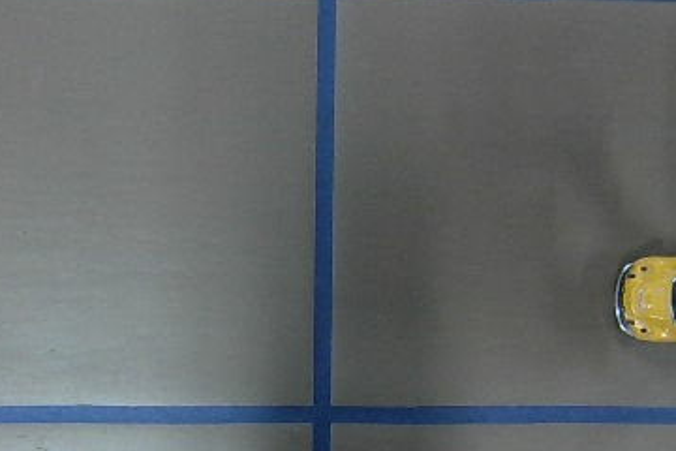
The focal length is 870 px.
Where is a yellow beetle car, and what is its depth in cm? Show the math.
Pixel: (663, 290)
Edge pixels: (665, 256), (665, 341)
Span in the image = 341 - 256 = 85 px
Real span ~ 4.5 cm
Distance = focal length * real span / span in the image = 870 * 4.5 / 85 = 46.1 cm
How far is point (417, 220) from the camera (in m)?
0.492
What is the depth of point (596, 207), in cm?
49.6
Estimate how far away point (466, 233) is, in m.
0.494
